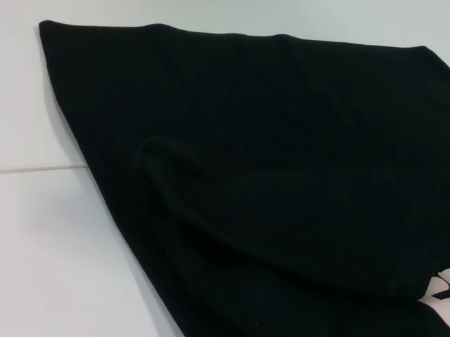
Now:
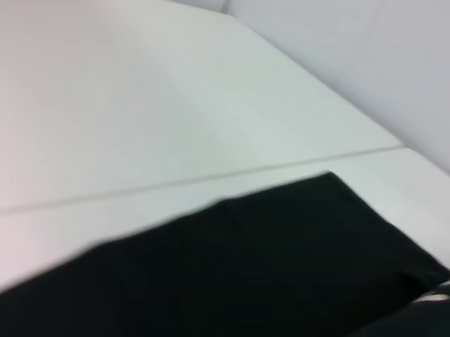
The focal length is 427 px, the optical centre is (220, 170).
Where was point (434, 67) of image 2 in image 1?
out of view
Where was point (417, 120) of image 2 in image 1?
out of view
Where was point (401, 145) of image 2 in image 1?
out of view
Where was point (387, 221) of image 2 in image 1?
out of view
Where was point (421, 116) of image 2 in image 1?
out of view
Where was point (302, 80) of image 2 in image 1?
out of view
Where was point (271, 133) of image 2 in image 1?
out of view
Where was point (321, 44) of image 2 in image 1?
out of view
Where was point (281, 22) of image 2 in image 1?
out of view
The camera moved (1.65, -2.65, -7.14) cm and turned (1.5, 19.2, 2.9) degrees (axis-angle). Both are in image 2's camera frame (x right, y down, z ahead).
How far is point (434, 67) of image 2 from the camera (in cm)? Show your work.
In image 1: out of view, so can't triangulate
Estimated depth ≈ 87.5 cm
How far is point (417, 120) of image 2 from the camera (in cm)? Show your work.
In image 1: out of view, so can't triangulate
Estimated depth ≈ 91.3 cm
